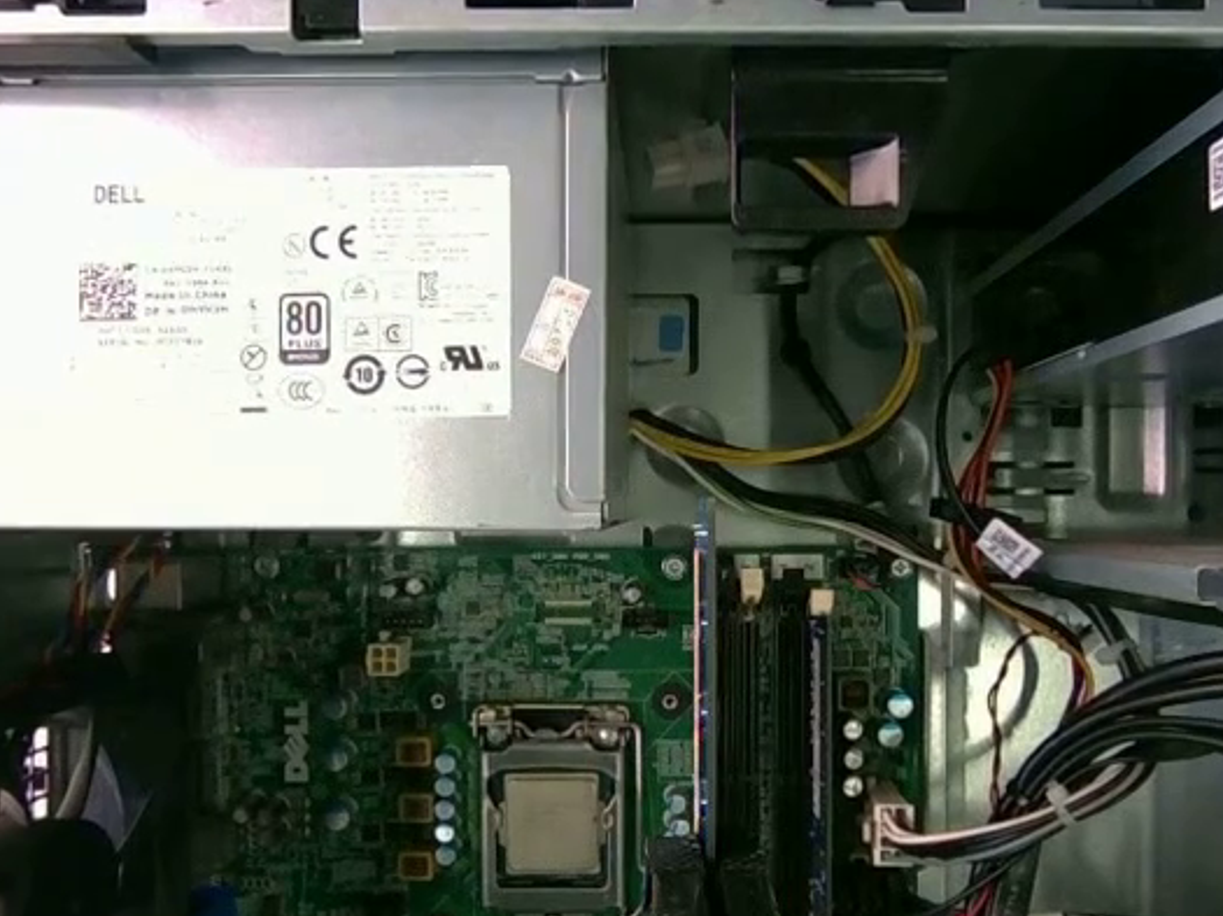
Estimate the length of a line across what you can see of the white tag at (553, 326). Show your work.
Physical size ≈ 1.5 cm
Edge pixels: (539, 364), (570, 284)
Size in the image = sqrt((570 - 539)^2 + (364 - 284)^2) = 86 px
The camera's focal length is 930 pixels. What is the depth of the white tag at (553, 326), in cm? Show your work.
Depth = focal length * physical size / size in the image = 930 * 1.5 / 86 = 16.2 cm
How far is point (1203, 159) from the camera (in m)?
0.17
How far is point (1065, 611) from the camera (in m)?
0.31
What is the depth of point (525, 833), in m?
0.29
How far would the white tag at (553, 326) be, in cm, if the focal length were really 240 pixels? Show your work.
Depth = focal length * physical size / size in the image = 240 * 1.5 / 86 = 4.2 cm
